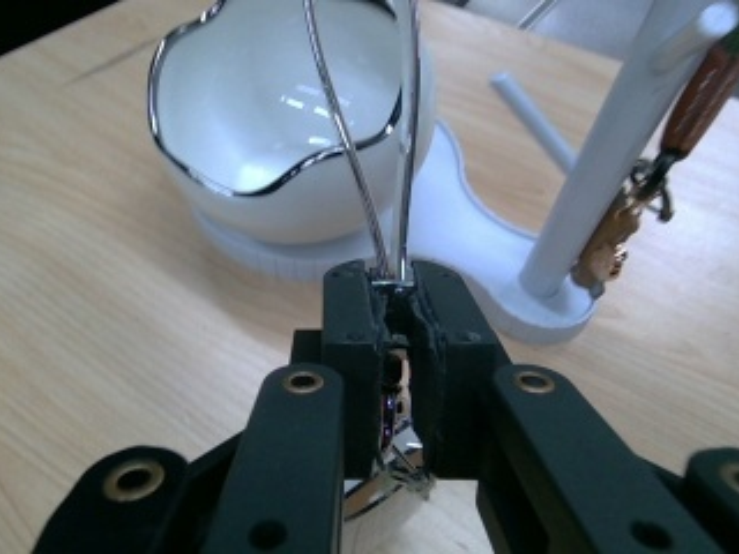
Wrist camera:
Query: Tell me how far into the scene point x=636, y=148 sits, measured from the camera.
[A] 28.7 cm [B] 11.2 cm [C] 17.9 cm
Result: C
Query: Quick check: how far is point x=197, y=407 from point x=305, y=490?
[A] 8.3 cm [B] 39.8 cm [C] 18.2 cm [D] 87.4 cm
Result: C
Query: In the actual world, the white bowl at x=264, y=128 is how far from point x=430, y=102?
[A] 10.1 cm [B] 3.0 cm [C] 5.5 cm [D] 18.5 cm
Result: A
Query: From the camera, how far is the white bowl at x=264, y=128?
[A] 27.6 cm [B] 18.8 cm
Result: A
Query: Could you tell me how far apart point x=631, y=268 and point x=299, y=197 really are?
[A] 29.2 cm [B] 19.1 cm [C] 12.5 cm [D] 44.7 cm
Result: B
